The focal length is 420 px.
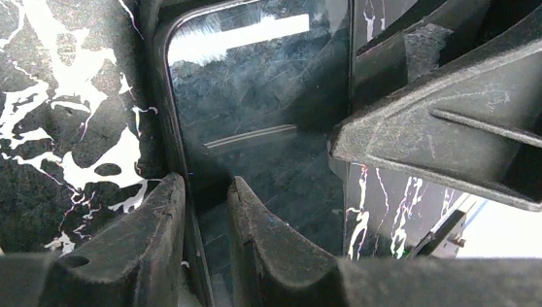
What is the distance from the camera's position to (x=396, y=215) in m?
0.355

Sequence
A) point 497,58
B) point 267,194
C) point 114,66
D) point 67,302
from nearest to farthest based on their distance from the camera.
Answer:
point 67,302
point 114,66
point 497,58
point 267,194

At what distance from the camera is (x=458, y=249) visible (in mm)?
520

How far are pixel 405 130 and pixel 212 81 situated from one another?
0.226ft

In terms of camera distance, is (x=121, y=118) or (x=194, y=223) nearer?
(x=121, y=118)

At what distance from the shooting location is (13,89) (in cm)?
10.3

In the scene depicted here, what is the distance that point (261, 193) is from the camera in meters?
0.164

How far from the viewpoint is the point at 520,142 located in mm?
169

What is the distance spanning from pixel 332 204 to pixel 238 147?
6.1 centimetres

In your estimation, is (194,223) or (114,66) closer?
(114,66)

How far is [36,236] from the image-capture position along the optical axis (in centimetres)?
12.2

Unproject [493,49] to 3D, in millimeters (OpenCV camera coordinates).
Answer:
(72, -35, 147)

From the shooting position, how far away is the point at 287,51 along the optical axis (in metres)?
0.143

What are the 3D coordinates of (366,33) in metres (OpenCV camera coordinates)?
(0.049, -0.063, 0.227)

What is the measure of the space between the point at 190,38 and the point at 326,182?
9.1 centimetres

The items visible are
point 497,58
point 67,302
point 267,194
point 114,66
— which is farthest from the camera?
point 267,194

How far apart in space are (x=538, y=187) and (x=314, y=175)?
3.08 inches

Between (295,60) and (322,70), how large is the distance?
0.014 meters

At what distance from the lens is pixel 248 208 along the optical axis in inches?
4.26

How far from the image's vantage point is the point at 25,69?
10.3 centimetres

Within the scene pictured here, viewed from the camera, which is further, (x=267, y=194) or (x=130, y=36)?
(x=267, y=194)

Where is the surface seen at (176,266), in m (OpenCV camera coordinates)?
(-0.029, 0.035, 0.128)
